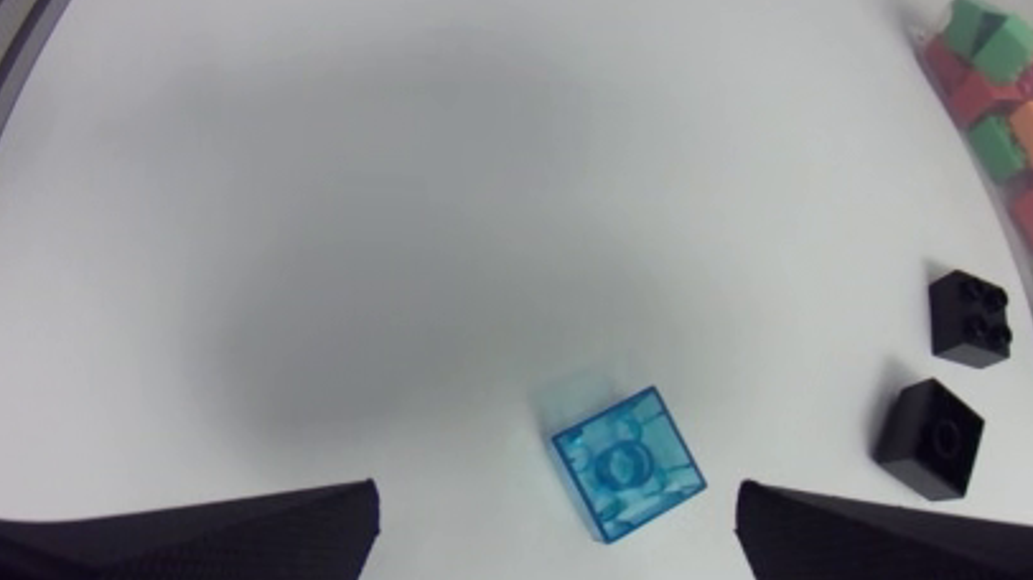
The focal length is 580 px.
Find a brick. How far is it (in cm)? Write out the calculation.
Pixel: (627, 459)
Edge pixels: (599, 410), (655, 518)
Apparent span = √((655 - 599)² + (518 - 410)²) = 122 px
Real span ≈ 3.2 cm
Distance = focal length · real span / apparent span = 580 · 3.2 / 122 = 15.2 cm
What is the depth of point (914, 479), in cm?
17.2
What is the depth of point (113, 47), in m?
0.185
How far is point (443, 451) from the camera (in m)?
0.163
